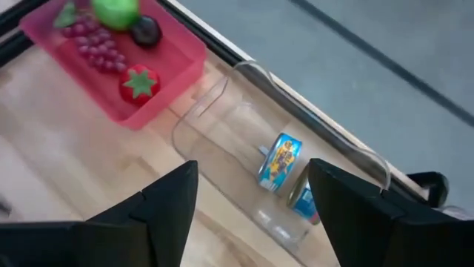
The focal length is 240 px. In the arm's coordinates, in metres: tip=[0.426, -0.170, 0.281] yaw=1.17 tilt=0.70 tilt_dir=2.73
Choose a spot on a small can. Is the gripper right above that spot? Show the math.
Small can: at (282, 155)
Going straight down, the gripper lands at: (240, 204)
Gap right in the picture ≈ 0.053 m
Gap up in the picture ≈ 0.058 m
Picture right, in the arm's axes = (cos(yaw), sin(yaw)) = (cos(1.17), sin(1.17)) = (0.390, 0.921)
Picture up, in the arm's axes = (-sin(yaw), cos(yaw)) = (-0.921, 0.390)
Move = gap right * picture right + gap up * picture up = 0.053 * (0.390, 0.921) + 0.058 * (-0.921, 0.390) = (-0.033, 0.071) m
Goal = tip + move = (0.426, -0.170) + (-0.033, 0.071) = (0.393, -0.099) m
Distance to move = sqrt((-0.033)^2 + 0.071^2) = 0.078 m
Lined up (within 0.02 m)? 0.078 >= 0.02, so no
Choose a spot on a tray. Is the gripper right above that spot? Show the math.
Tray: at (176, 58)
Going straight down, the gripper lands at: (240, 204)
Gap right in the picture ≈ -0.118 m
Gap up in the picture ≈ 0.258 m
Picture right, in the arm's axes = (cos(yaw), sin(yaw)) = (cos(1.17), sin(1.17)) = (0.390, 0.921)
Picture up, in the arm's axes = (-sin(yaw), cos(yaw)) = (-0.921, 0.390)
Move = gap right * picture right + gap up * picture up = -0.118 * (0.390, 0.921) + 0.258 * (-0.921, 0.390) = (-0.284, -0.008) m
Goal = tip + move = (0.426, -0.170) + (-0.284, -0.008) = (0.142, -0.178) m
Distance to move = sqrt((-0.284)^2 + (-0.008)^2) = 0.284 m
Lined up (within 0.02 m)? 0.284 >= 0.02, so no
